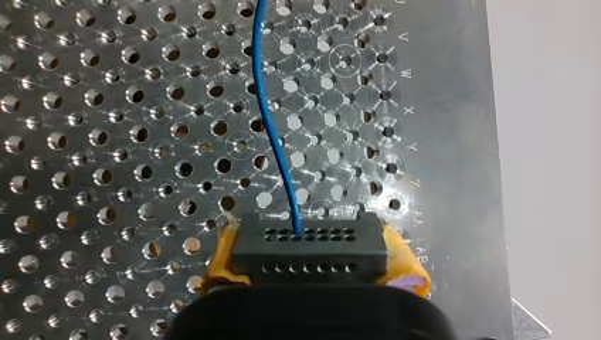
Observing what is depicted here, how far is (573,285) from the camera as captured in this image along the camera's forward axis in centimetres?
25.3

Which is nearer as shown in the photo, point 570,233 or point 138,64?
point 138,64

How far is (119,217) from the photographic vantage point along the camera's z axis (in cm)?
21.8

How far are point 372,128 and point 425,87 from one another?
38 mm

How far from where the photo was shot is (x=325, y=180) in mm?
229

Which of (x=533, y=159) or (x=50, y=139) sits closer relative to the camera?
(x=50, y=139)

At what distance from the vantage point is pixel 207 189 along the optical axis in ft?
0.74

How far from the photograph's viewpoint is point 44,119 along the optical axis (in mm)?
214

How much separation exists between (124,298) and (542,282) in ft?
0.77

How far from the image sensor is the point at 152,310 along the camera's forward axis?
0.22 m

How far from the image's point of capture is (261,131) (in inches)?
8.90

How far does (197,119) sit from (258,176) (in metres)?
0.04

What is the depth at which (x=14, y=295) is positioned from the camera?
0.701 feet

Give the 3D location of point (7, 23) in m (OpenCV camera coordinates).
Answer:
(-0.146, -0.079, 0.211)

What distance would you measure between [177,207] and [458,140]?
156 millimetres

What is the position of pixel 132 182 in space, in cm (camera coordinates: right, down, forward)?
(-8.7, 0.0, 21.9)

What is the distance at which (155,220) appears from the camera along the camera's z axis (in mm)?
220

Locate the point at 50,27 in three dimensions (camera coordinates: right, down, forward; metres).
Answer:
(-0.126, -0.077, 0.214)

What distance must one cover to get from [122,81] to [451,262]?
199 mm

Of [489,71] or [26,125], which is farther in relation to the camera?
[489,71]

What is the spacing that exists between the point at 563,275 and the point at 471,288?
0.06m
